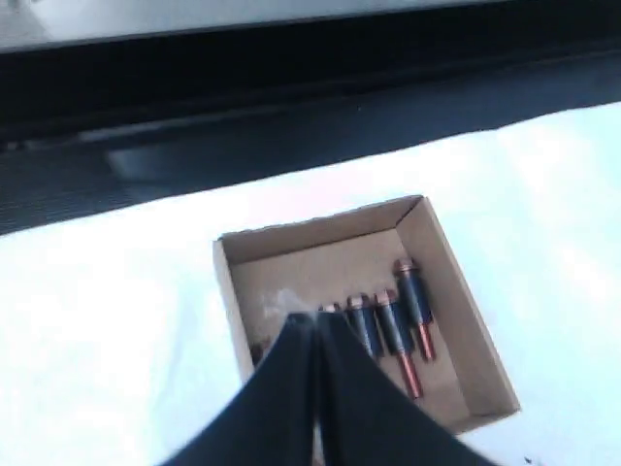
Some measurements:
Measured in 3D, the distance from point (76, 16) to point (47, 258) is 20.1 cm.
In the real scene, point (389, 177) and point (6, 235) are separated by 28.5 cm, point to point.
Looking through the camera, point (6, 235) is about 32.6 cm away.
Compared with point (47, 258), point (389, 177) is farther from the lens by 7.8 cm.
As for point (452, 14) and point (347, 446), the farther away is point (452, 14).
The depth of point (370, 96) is 44.0 cm.
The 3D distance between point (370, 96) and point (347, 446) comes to 40.3 cm.
